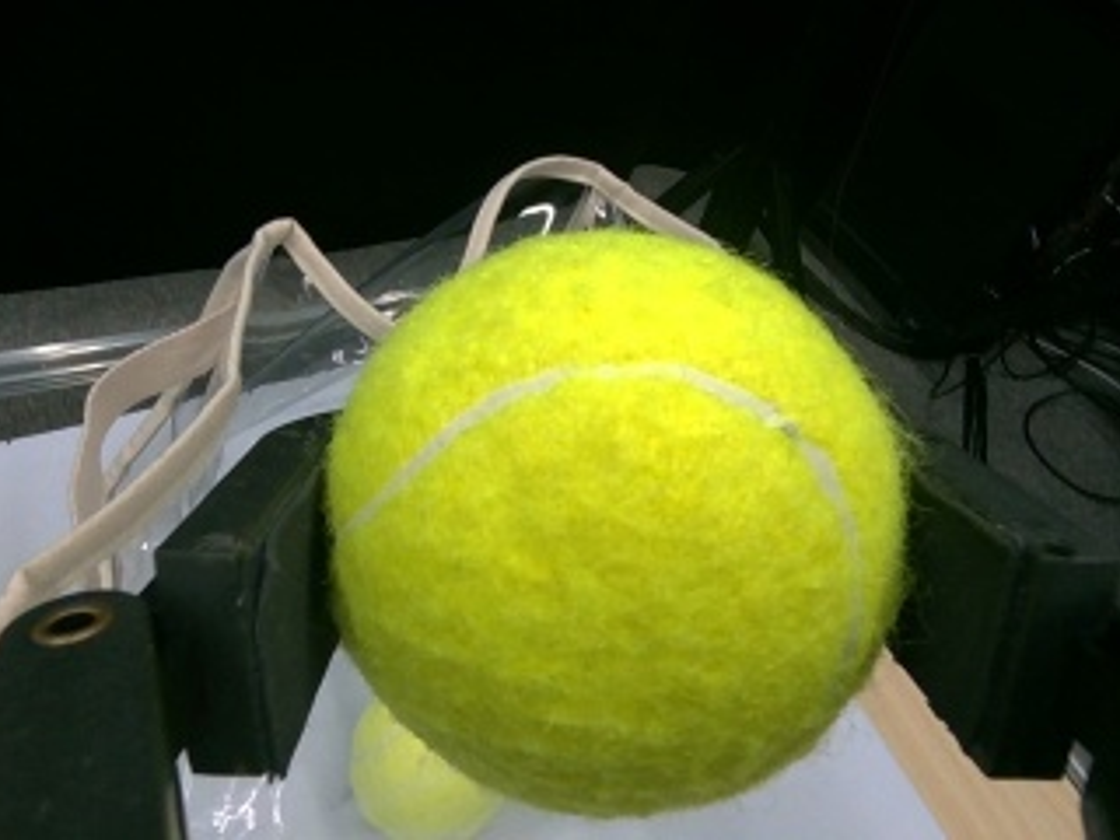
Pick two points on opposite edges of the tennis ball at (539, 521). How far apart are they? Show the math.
Real size ≈ 4.9 cm
Opposite edges: (330, 521), (901, 521)
Size in the image = 901 − 330 = 571 px
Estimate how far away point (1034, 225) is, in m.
1.36
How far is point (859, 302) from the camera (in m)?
1.62
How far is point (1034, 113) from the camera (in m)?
1.24
